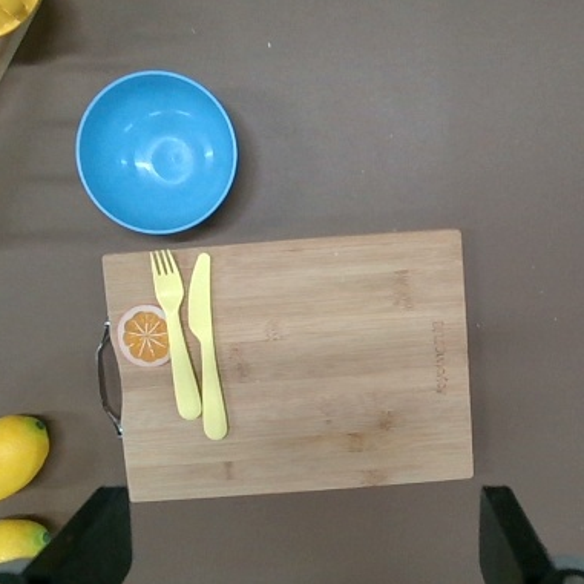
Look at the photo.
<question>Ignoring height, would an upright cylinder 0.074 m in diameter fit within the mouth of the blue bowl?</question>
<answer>Yes.</answer>
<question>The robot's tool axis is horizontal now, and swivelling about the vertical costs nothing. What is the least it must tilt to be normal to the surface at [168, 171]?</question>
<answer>88°.</answer>
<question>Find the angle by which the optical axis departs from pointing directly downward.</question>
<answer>8°.</answer>
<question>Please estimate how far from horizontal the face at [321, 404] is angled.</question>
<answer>1°.</answer>
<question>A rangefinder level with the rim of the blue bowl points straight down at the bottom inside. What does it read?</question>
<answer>0.039 m.</answer>
